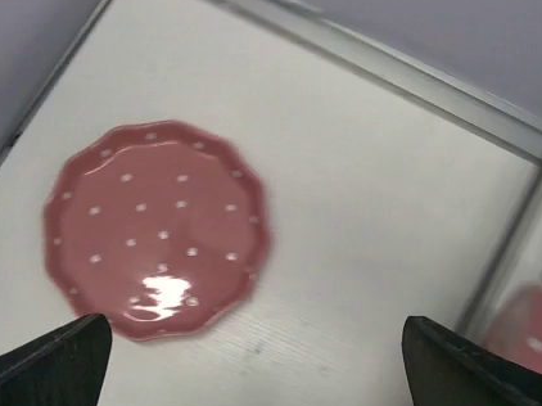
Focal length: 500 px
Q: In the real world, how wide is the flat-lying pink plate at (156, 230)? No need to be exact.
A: ~19 centimetres.
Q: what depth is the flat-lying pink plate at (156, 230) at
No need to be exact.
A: ~45 centimetres.
